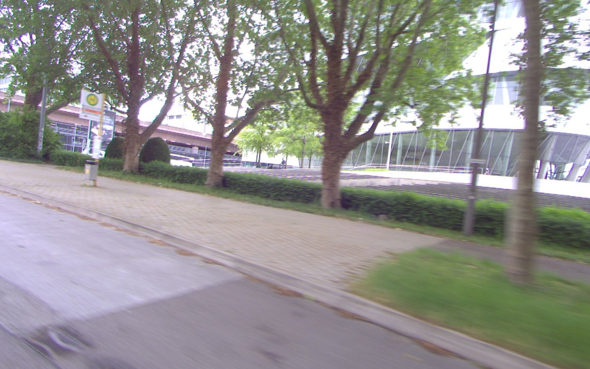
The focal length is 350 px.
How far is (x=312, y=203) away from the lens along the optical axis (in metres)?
16.4

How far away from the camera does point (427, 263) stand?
574 centimetres

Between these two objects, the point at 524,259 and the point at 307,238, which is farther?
the point at 307,238

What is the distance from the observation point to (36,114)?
95.3ft

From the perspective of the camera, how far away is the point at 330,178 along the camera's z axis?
14942mm

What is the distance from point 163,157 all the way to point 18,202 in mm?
14740

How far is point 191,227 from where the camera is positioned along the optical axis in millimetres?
7677

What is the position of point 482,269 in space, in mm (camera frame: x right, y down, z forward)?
(3455, 1506, 6394)

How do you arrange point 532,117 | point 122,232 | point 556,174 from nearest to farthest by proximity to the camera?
point 532,117 < point 122,232 < point 556,174

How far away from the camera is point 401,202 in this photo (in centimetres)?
1407

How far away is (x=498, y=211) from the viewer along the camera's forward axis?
40.8 feet

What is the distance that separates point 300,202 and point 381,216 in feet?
13.3

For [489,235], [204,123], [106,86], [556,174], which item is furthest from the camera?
[556,174]

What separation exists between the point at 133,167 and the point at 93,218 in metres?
15.1

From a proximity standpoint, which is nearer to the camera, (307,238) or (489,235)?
(307,238)

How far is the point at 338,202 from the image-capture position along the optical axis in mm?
14921

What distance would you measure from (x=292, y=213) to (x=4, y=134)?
2631cm

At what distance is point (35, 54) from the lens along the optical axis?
20.3m

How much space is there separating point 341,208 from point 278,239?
8241 mm

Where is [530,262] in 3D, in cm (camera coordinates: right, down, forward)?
(366, 117, 537)

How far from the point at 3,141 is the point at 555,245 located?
34.7m

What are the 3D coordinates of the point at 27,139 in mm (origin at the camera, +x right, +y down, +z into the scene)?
(-20393, -3308, 27662)

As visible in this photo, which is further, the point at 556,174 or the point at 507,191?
the point at 556,174
